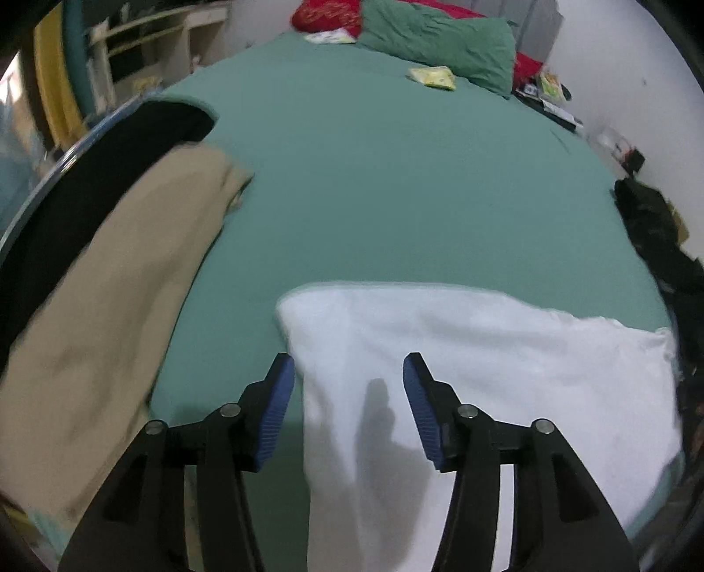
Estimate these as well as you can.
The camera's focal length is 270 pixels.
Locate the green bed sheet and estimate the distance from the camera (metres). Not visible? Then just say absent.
x=396, y=185, 0.255 m
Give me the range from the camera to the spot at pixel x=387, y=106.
0.373 m.
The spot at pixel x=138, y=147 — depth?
0.129 m.
